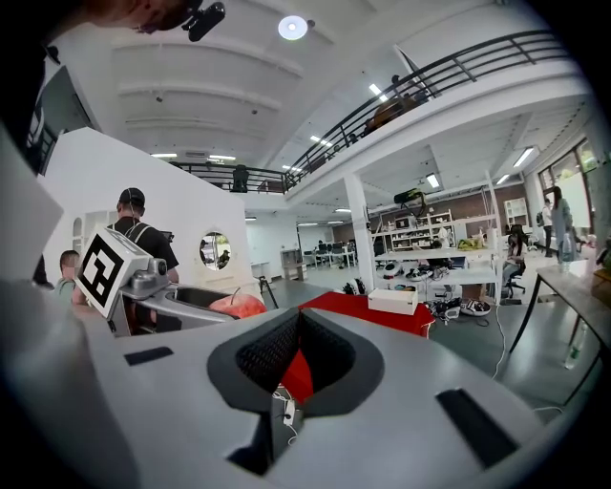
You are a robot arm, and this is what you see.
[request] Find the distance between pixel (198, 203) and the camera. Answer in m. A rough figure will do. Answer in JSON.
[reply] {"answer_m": 1.81}
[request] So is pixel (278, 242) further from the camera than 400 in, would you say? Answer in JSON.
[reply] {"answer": false}
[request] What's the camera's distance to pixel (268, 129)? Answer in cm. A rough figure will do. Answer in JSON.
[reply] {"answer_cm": 471}
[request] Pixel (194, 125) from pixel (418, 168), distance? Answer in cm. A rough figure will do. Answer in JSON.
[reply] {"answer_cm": 719}
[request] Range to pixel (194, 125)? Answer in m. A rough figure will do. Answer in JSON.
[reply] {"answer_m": 3.54}
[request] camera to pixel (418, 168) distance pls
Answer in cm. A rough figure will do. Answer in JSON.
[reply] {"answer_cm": 280}
